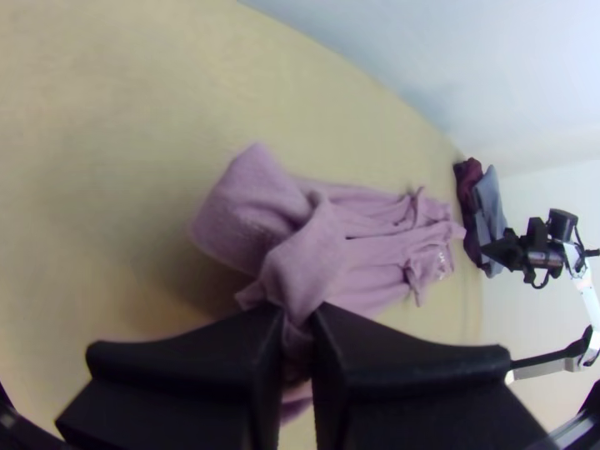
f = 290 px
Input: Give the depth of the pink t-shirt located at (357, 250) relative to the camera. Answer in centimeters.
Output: 32.7
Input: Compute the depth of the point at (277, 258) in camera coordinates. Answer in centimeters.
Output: 9.6
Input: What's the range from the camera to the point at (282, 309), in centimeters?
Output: 9.1
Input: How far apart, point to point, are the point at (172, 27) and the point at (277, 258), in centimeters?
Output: 24.7
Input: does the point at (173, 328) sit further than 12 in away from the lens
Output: No.
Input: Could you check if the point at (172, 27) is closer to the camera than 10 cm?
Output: No.
